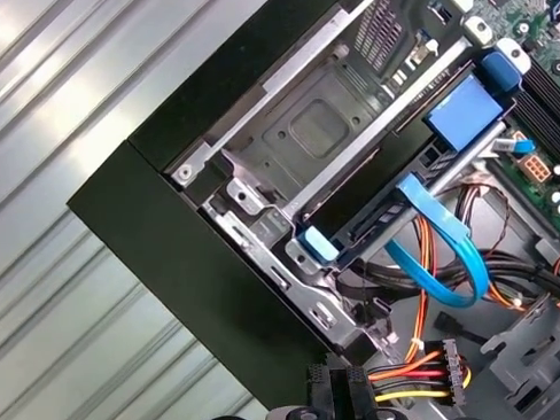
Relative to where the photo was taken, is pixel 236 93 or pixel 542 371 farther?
pixel 542 371

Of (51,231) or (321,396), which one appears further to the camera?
(51,231)

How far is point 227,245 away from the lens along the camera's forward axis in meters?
0.18

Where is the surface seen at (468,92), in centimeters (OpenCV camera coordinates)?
(7.9, -4.9, 18.4)

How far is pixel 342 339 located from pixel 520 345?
0.17 m

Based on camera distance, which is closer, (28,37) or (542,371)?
(542,371)

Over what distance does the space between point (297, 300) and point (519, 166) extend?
226mm

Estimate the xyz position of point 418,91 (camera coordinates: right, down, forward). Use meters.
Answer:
(0.059, -0.050, 0.189)

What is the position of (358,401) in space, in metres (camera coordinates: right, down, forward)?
(0.021, 0.051, 0.121)

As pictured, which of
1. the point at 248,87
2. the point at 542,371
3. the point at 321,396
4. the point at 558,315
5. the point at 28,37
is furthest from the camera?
the point at 28,37

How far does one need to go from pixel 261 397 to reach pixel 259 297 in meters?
0.04

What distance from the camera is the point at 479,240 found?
333mm

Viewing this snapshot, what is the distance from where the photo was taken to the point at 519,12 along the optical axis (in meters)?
0.32

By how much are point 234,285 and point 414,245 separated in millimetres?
189

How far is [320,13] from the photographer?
0.564 ft

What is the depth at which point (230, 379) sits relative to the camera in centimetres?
35.7

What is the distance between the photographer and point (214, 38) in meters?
0.35

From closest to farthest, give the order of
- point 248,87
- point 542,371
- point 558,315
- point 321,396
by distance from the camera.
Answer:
point 321,396 → point 248,87 → point 558,315 → point 542,371

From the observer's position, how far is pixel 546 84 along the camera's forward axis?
310 millimetres

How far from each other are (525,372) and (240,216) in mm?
223

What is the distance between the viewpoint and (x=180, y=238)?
0.18 m

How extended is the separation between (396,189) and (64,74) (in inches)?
11.45

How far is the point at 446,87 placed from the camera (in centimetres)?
18.8
